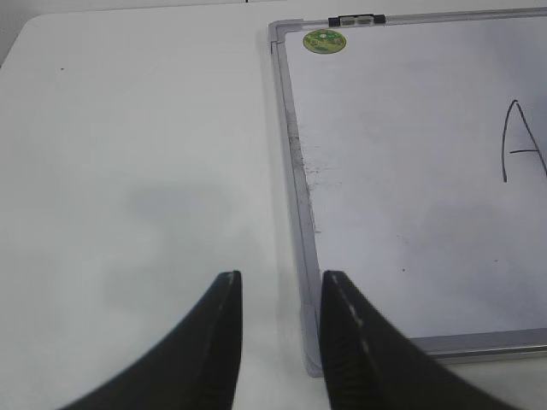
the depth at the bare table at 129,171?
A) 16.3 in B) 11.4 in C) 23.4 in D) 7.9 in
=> A
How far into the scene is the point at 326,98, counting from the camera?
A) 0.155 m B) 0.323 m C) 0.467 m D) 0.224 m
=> C
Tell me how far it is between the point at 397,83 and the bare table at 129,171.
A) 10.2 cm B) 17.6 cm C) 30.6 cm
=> C
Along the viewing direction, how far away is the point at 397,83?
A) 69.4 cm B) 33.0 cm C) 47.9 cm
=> C
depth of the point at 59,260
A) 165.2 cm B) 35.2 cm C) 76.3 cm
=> B
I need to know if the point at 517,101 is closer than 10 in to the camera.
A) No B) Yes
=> A
